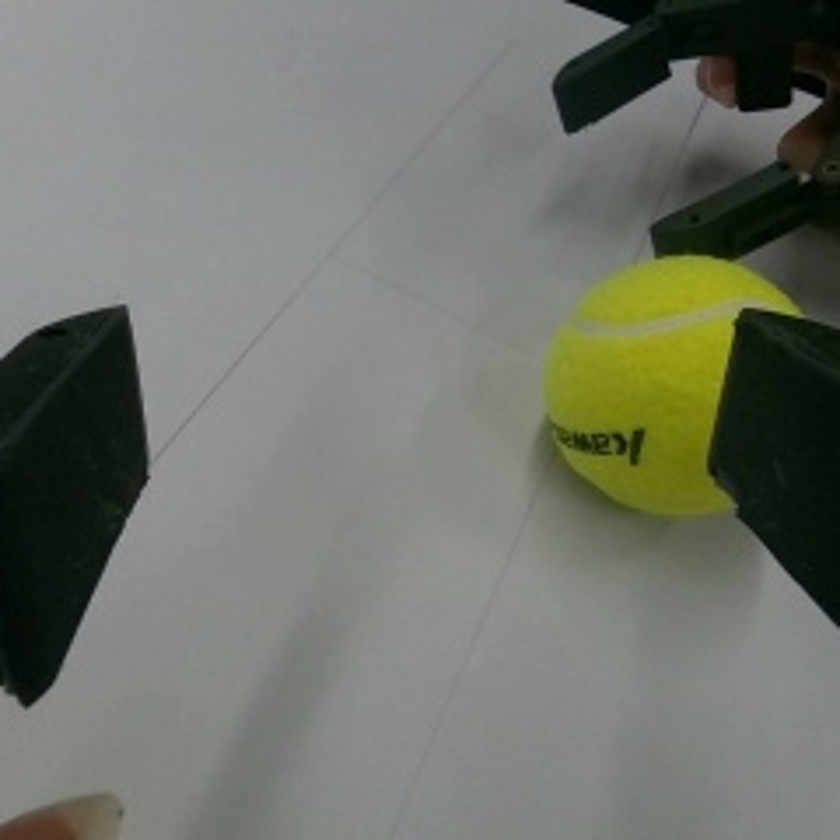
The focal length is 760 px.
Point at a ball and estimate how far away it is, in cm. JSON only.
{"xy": [652, 383], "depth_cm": 16.9}
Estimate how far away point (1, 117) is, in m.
0.26
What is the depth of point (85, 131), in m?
0.27
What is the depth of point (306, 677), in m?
0.17
